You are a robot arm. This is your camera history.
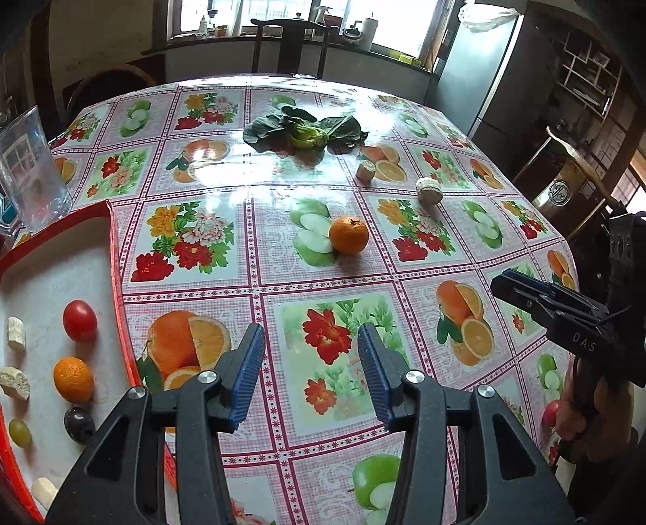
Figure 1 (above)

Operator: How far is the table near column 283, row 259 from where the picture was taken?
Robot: About 21 centimeters.
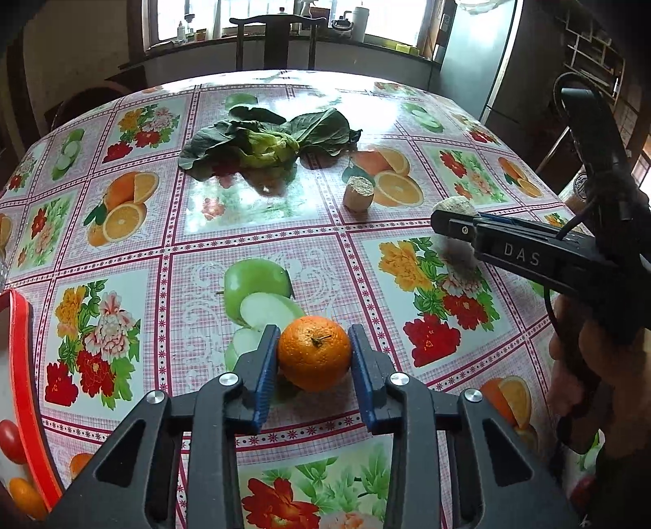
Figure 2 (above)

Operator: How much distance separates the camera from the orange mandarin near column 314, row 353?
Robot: About 10 centimeters.
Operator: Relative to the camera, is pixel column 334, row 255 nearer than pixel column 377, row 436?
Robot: No.
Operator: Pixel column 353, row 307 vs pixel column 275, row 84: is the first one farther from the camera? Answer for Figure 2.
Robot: No.
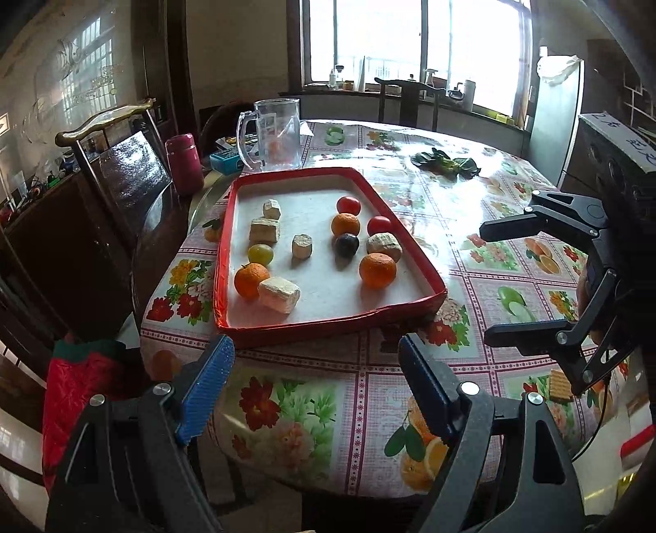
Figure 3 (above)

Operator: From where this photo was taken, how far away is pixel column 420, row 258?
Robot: About 25 centimeters.
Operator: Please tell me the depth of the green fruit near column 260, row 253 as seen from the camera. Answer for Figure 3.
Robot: About 26 centimeters.
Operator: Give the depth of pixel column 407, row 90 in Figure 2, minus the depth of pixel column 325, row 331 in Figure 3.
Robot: 14 centimeters.
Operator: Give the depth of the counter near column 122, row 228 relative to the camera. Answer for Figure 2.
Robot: About 16 centimeters.
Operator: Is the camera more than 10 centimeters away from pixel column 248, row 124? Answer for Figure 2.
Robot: Yes.
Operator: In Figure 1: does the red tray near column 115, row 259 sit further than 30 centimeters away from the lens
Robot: No.
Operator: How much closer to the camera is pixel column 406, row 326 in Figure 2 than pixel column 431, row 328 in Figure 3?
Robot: 7 centimeters.
